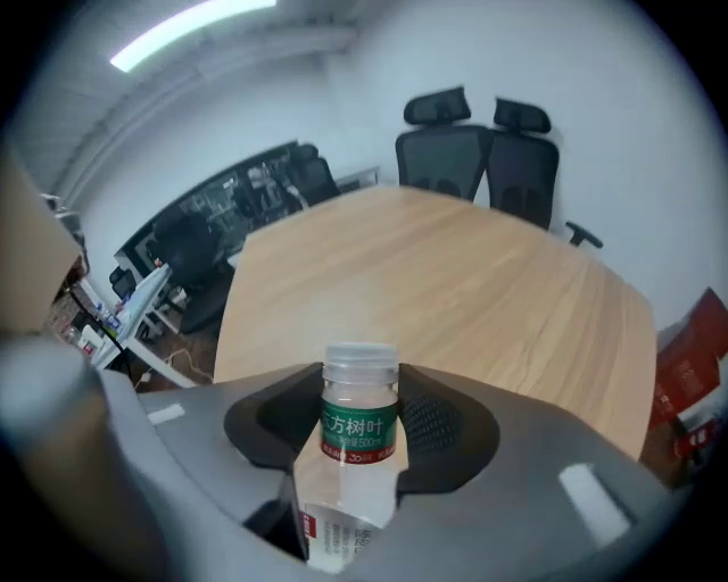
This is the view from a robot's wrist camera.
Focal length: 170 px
Measured from the camera, the spot at (x=406, y=302) is 22.0 centimeters away.
The distance from the camera to the spot at (x=354, y=139) is 168.0 centimeters.
From the viewpoint of this photo, the spot at (x=453, y=209) is 42.4 centimeters away.
The spot at (x=229, y=190) and the spot at (x=477, y=265) differ in depth, and the closer of them is the spot at (x=477, y=265).
In this photo, of the spot at (x=464, y=146) and the spot at (x=440, y=255), the more distant one is the spot at (x=464, y=146).
